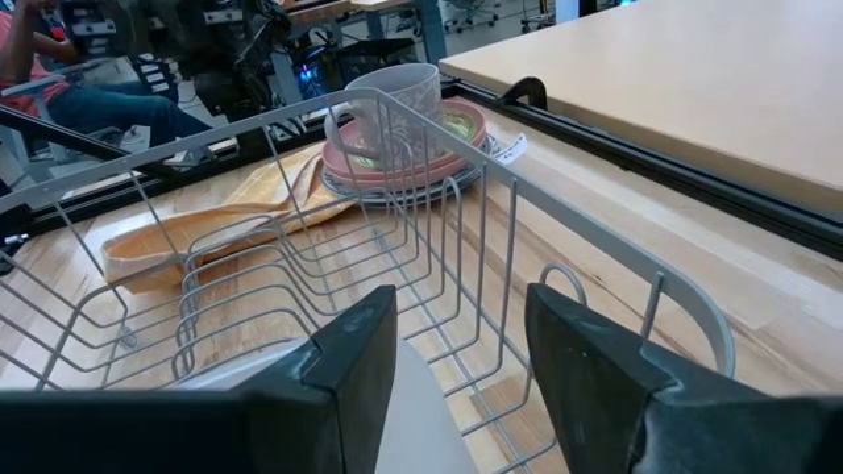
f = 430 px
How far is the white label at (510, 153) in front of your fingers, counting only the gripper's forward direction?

About 0.380 m along the axis.

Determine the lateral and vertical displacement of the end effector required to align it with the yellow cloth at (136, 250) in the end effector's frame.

Shift 0.276 m to the left and 0.095 m down.

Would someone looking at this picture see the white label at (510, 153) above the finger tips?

Yes.

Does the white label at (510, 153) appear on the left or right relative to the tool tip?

Right, no doubt.

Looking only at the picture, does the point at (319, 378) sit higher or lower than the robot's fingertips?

In the picture, the point at (319, 378) appears lower than the robot's fingertips.

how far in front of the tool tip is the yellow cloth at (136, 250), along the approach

Around 0.268 m forward.

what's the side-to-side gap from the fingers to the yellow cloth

0.276 m to the left.

